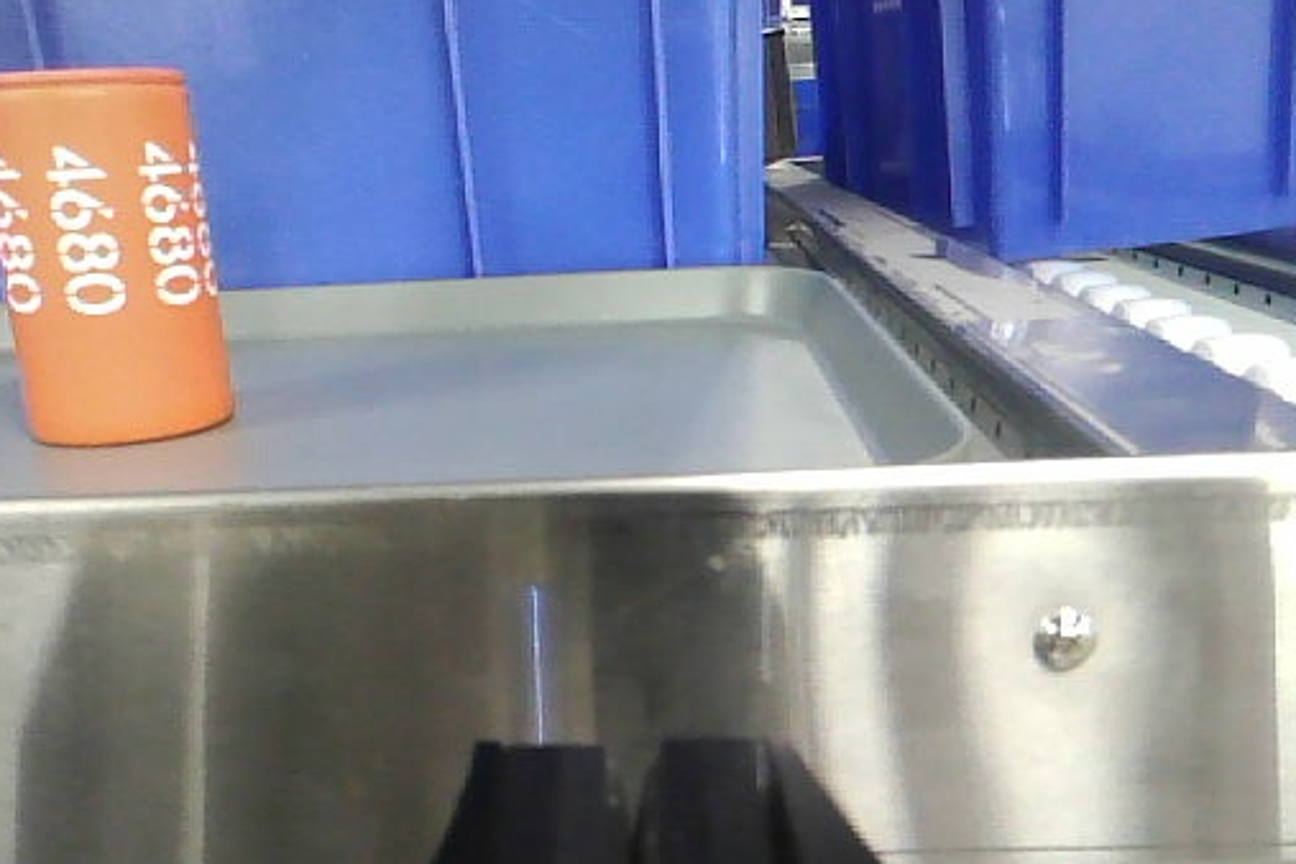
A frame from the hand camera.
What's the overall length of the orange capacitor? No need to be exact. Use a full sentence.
The longest visible dimension of the orange capacitor is 82 mm.
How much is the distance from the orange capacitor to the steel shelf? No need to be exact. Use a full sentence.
The distance from the orange capacitor to the steel shelf is 157 mm.
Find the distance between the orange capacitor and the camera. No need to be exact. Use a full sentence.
The orange capacitor sits 278 mm from the camera.
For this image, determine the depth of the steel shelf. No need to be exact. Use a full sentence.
In this image, the depth of the steel shelf is roughly 202 mm.
